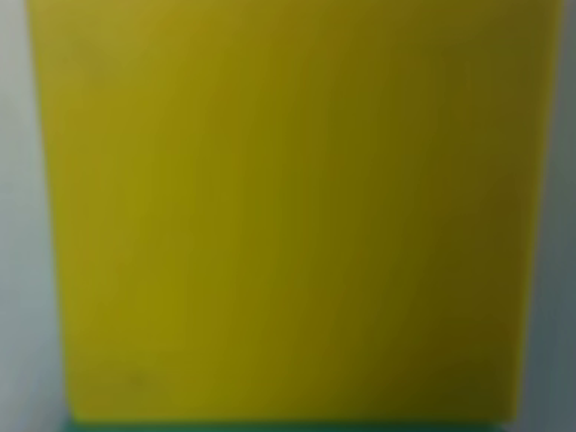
Q1. From the camera, how far is the small yellow cube at <291, 181>? Use inches. Number only.
A1. 3.5

Q2. Give an estimate of the distance between the small yellow cube at <291, 181> and point <398, 118>. Use inches. Number only.
A2. 0.5

Q3. At what distance from the camera does point <428, 69> appear? Use inches. Number only.
A3. 3.4

